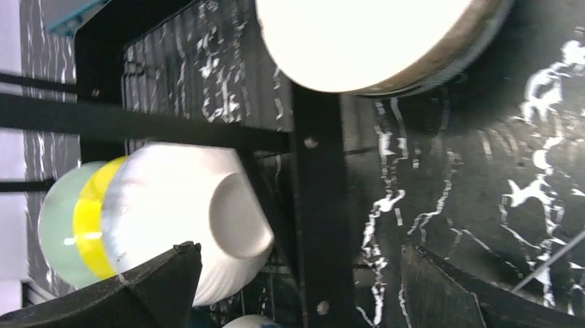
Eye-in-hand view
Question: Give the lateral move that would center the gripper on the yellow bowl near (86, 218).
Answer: From here, 15.5cm left.

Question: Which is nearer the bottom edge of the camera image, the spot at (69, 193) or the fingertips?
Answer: The fingertips are closer to the bottom edge than the spot at (69, 193).

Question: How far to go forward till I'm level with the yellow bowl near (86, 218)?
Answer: It's 8.0cm.

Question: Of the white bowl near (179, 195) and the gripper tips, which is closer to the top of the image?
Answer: The white bowl near (179, 195) is closer to the top edge than the gripper tips.

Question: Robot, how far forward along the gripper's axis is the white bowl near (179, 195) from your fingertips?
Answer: Around 5.6cm forward.

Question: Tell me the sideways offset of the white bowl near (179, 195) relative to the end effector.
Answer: 6.8cm left, roughly.

